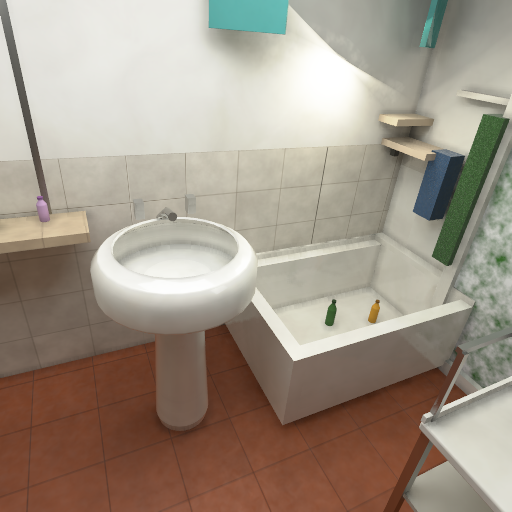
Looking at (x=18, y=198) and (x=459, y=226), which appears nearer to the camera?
(x=18, y=198)

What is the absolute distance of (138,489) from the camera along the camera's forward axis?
1.71 meters

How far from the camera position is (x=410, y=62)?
2280mm

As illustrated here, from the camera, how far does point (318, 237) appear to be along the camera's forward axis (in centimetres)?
267.6

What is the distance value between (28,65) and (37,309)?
47.97 inches

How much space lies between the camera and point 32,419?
196.4 centimetres

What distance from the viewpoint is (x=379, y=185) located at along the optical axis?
267.6cm

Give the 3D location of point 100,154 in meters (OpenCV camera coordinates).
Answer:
(-0.744, -0.486, 1.805)

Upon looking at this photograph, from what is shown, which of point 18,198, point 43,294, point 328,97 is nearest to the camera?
point 18,198

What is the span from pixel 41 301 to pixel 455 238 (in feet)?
7.71

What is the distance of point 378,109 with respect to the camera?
2.35 metres

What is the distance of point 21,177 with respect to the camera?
5.621 feet

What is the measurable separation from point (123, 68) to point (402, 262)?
6.919 feet

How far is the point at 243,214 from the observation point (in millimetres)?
2315

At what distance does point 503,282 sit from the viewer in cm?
205.1

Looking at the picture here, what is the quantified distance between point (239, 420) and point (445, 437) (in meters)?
1.13

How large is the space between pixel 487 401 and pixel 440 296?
1.12 m

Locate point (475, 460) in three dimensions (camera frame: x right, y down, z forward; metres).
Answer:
(0.674, 0.628, 1.158)

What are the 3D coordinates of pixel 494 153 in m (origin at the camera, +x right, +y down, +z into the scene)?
(1.223, -0.526, 1.935)

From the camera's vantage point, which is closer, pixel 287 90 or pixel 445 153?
pixel 287 90

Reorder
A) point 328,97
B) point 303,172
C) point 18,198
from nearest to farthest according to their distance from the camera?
1. point 18,198
2. point 328,97
3. point 303,172

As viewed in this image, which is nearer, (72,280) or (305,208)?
(72,280)

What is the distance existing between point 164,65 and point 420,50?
5.086ft
